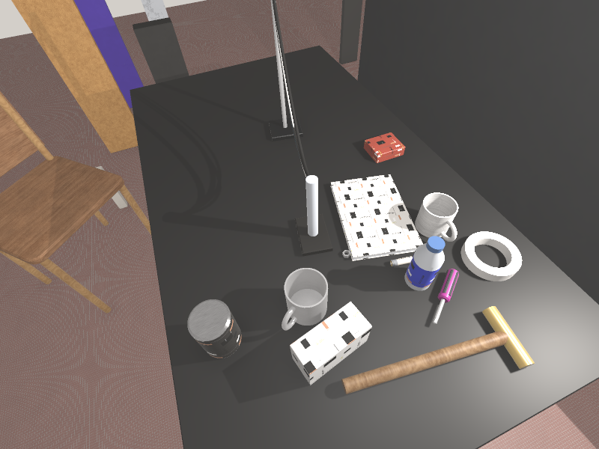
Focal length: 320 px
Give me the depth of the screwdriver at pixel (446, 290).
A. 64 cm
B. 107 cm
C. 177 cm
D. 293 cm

A

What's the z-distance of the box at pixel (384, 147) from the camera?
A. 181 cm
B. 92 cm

B

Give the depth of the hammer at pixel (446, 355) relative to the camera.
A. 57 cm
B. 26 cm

A

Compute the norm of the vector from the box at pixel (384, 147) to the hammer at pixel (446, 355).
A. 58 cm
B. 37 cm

A

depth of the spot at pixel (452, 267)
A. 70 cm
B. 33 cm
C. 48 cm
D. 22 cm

A

